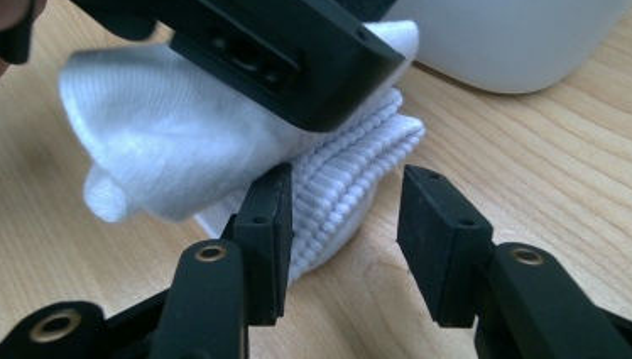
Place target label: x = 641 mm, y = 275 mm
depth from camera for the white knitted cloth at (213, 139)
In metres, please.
0.081
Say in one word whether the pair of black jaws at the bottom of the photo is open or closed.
Open
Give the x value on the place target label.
641 mm
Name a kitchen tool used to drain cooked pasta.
A colander
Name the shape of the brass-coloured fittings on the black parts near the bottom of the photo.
Round rings
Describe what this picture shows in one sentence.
A bunched-up white ribbed fabric item sits on a light wood-grain surface among black gripper parts, with a smooth white object behind it.
